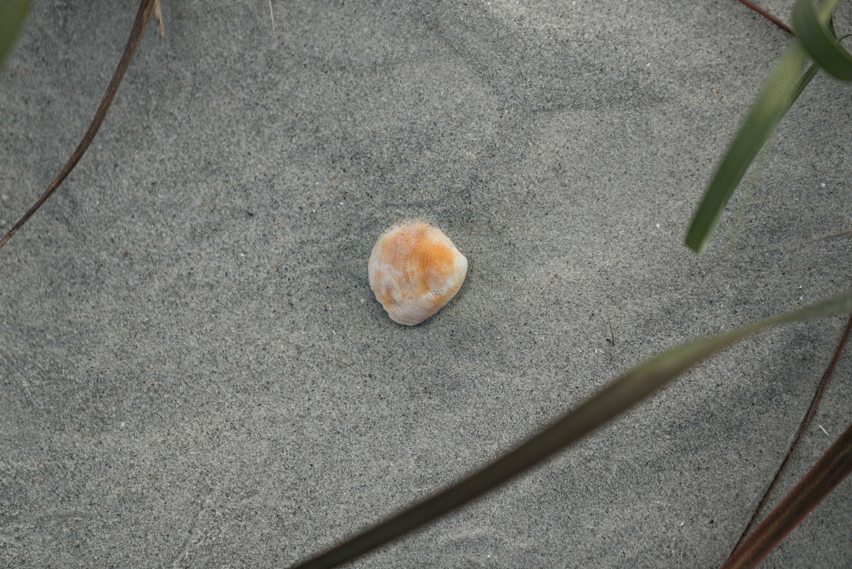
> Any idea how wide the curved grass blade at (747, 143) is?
Approx. 0.008 m
